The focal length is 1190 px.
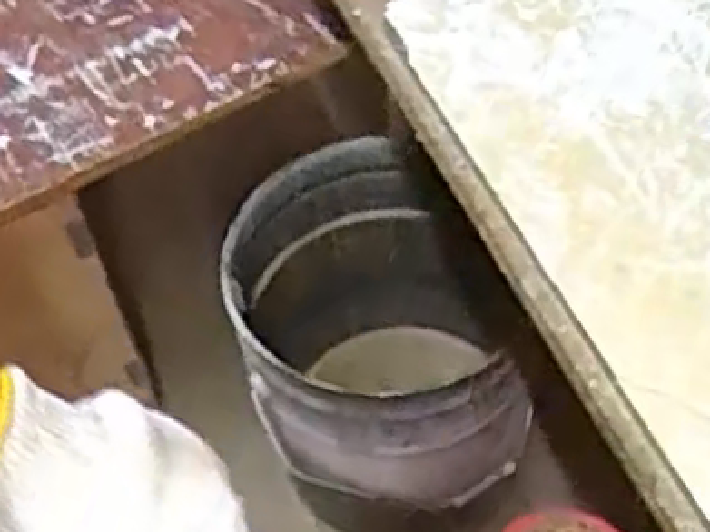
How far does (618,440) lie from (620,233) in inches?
4.50

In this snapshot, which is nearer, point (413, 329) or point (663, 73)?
point (663, 73)

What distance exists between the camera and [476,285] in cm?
128.5

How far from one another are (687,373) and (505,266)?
11.7 cm

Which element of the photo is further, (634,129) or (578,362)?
(634,129)

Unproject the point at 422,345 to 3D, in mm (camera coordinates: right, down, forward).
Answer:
(77, 92, 1366)

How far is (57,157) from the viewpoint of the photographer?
0.957m

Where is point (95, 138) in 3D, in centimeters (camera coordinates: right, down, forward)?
(-21.1, -10.3, 97.3)

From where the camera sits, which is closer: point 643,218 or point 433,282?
point 643,218

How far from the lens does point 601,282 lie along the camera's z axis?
612 mm

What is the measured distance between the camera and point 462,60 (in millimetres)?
733

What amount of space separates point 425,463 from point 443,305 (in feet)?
0.661

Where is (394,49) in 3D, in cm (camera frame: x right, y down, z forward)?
(2.5, -13.3, 73.7)

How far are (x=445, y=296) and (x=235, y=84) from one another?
1.330 ft

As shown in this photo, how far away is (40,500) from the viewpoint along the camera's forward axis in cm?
42.5

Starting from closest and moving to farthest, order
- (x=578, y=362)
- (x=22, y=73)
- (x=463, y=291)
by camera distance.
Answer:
(x=578, y=362)
(x=22, y=73)
(x=463, y=291)

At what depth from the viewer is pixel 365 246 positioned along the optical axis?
50.59 inches

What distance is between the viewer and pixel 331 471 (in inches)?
44.66

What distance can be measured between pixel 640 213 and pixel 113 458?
31.8 centimetres

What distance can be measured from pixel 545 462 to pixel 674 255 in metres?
0.703

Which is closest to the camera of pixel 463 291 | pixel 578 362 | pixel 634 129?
pixel 578 362

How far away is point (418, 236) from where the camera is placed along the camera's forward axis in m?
1.263

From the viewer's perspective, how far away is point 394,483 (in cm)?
114.5
